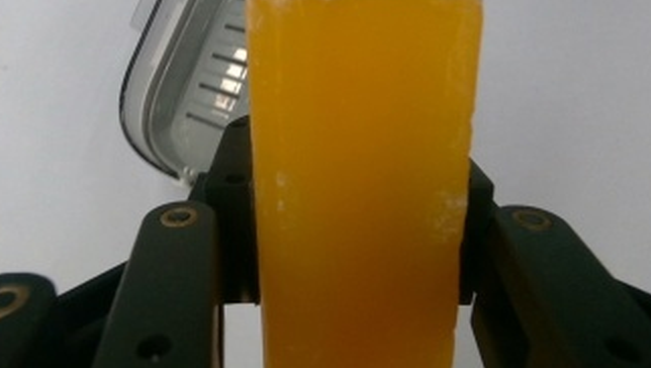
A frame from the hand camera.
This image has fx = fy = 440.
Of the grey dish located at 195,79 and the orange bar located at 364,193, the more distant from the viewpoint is the grey dish.
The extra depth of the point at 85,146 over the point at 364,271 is 16.8 centimetres.
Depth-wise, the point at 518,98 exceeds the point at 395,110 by 16.2 centimetres.
